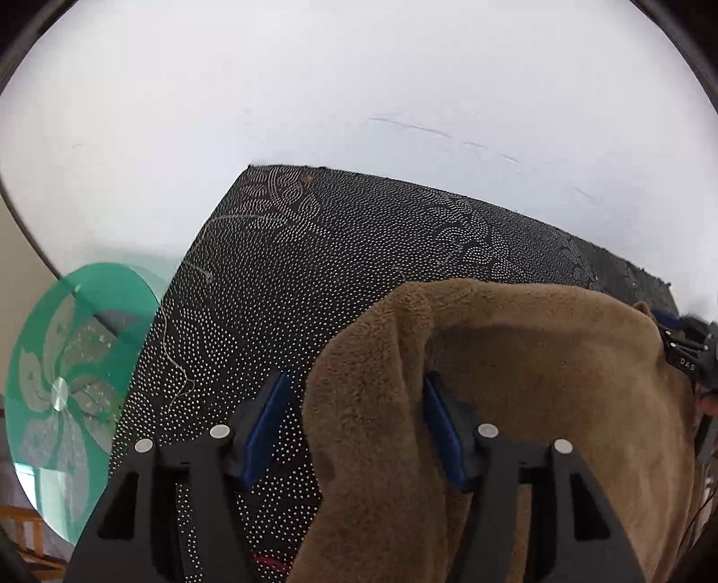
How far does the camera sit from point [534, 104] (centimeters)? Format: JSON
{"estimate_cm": 14.9}
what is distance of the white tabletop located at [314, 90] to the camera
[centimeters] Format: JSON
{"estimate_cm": 17.0}
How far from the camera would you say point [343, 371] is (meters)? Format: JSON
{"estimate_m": 0.087}
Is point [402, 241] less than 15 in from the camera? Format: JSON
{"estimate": true}
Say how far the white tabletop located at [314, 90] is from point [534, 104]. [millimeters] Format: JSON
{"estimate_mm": 186}
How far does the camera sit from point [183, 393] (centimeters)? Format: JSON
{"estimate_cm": 10.6}
